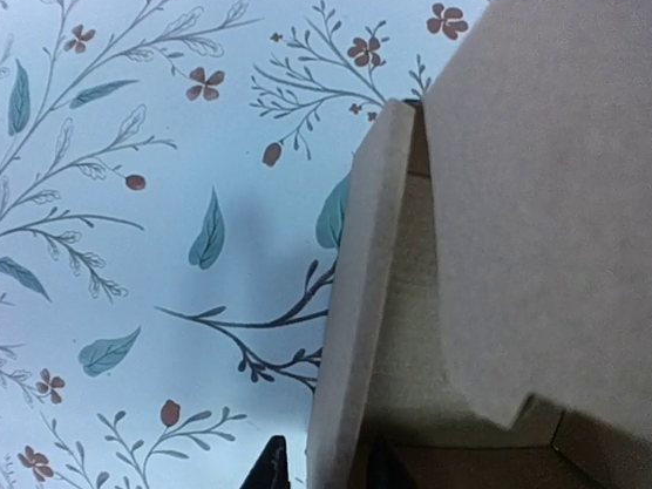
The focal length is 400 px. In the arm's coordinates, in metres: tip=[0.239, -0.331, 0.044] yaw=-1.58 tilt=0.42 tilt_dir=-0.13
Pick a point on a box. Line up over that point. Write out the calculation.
Box: at (559, 471)
Where the gripper would land: (329, 455)
Error right in the picture ≈ 0.084 m
Error up in the picture ≈ -0.028 m
Picture right, in the arm's axes = (cos(yaw), sin(yaw)) = (cos(-1.58), sin(-1.58)) = (-0.009, -1.000)
Picture up, in the arm's axes = (-sin(yaw), cos(yaw)) = (1.000, -0.009)
Move = error right × picture right + error up × picture up = 0.084 × (-0.009, -1.000) + (-0.028) × (1.000, -0.009) = (-0.029, -0.084) m
New position = tip + move = (0.239, -0.331) + (-0.029, -0.084) = (0.210, -0.415) m
Distance to move = √((-0.029)² + (-0.084)²) = 0.089 m
Lined up already (within 0.02 m)? 0.089 ≥ 0.02, so no
